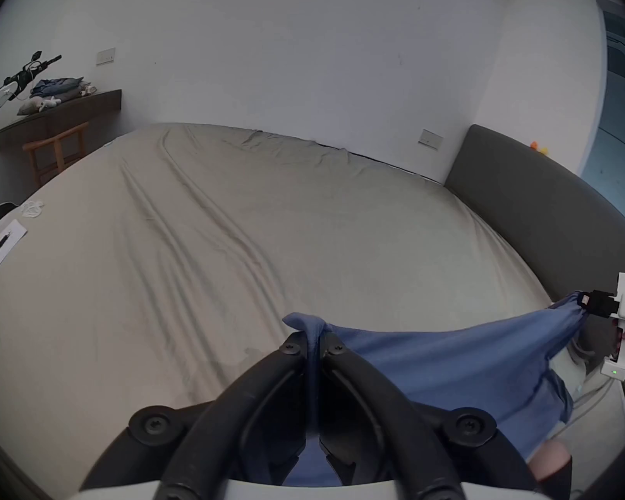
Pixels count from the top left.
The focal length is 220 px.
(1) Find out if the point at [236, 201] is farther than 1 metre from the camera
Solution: no
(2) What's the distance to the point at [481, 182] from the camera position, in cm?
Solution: 101.8 centimetres
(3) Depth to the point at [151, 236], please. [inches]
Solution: 14.2 inches
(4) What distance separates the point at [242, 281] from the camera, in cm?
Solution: 35.0 centimetres
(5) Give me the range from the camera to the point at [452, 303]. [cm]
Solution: 43.4 centimetres
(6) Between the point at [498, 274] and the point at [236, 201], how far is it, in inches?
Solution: 34.3 inches
